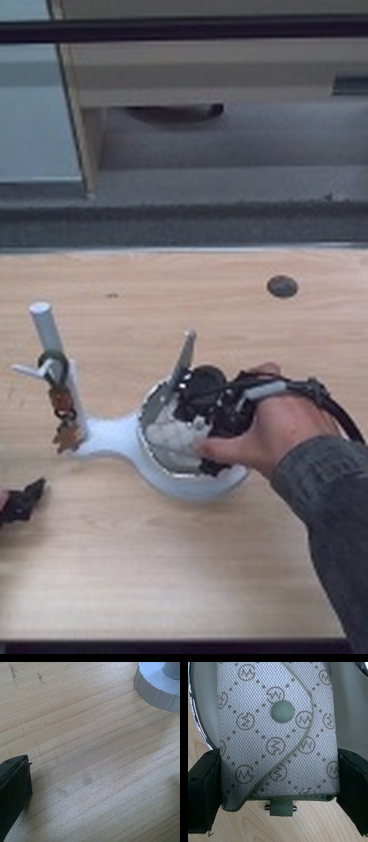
The vector from the small grey patterned pouch at column 276, row 727 to the spot at pixel column 207, row 785 has a length of 3.8 centimetres.
The small grey patterned pouch at column 276, row 727 appears at a camera distance of 8.0 centimetres.
In this photo, of the snap button at column 281, row 712 and the spot at pixel column 354, row 832, the one closer to the camera is the snap button at column 281, row 712.
